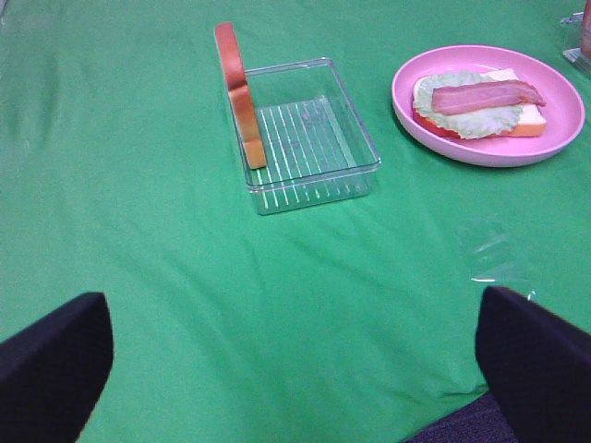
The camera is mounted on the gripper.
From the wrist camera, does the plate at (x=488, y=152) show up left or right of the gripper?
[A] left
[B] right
[B] right
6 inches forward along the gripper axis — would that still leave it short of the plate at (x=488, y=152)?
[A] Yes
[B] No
[A] Yes
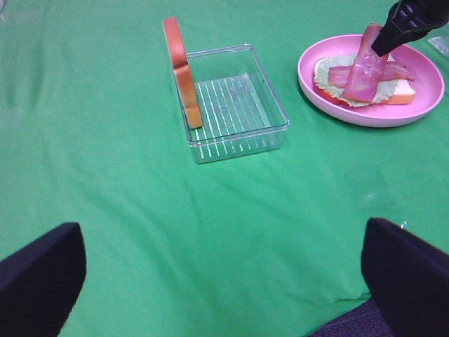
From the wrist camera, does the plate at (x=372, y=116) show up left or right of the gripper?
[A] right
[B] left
[A] right
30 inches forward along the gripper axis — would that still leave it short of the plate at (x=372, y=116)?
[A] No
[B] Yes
[A] No
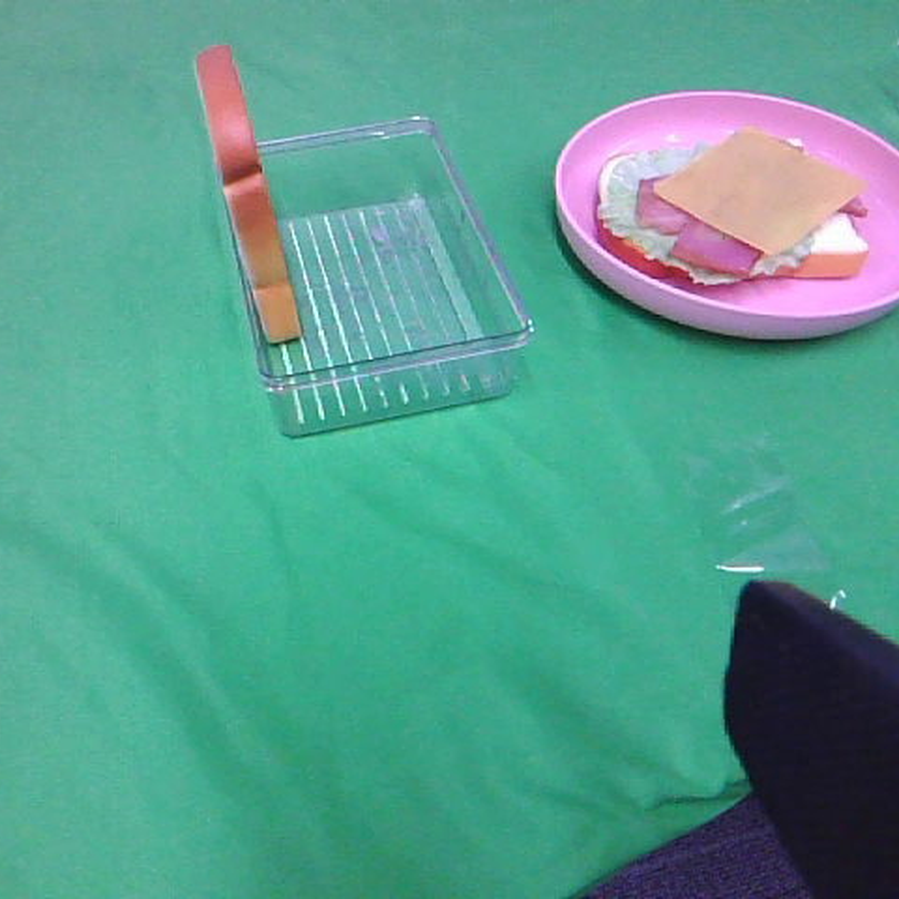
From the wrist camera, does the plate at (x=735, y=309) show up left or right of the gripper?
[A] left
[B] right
[B] right
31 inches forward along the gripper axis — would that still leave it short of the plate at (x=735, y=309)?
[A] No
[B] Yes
[A] No
